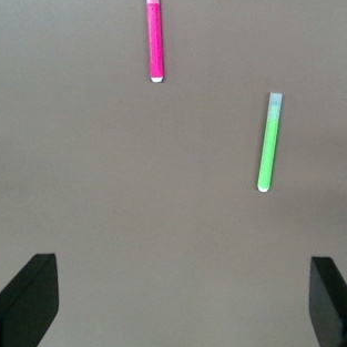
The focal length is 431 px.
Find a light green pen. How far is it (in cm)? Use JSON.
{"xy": [270, 143], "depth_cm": 55.9}
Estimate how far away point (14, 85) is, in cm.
56.2
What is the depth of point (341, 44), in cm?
54.2
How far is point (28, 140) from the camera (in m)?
0.575
